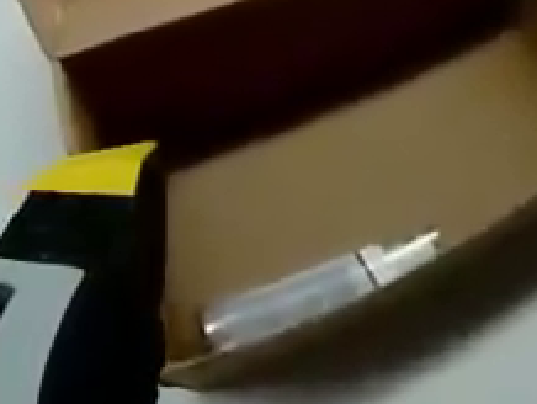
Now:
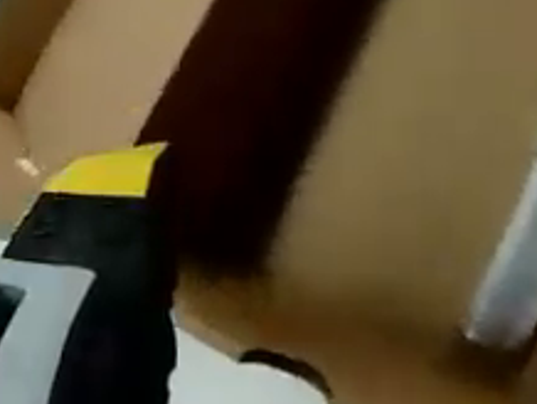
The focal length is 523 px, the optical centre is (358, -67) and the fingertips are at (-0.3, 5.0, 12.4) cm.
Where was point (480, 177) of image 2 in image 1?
[305, 241]
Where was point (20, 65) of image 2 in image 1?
out of view
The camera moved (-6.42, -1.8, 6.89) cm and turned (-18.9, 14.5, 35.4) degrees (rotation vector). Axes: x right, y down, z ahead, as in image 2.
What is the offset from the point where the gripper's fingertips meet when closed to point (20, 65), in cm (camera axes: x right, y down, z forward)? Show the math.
In image 1: out of view, so can't triangulate
Depth ≈ 23.9 cm
Right of the camera ≈ -18.8 cm
Down from the camera ≈ 7.3 cm
Offset = (right, down, depth) - fingertips = (-18.8, 7.3, 23.9) - (-0.3, 5.0, 12.4) = (-18.5, 2.3, 11.5) cm
Is that point where the fingertips would close? no
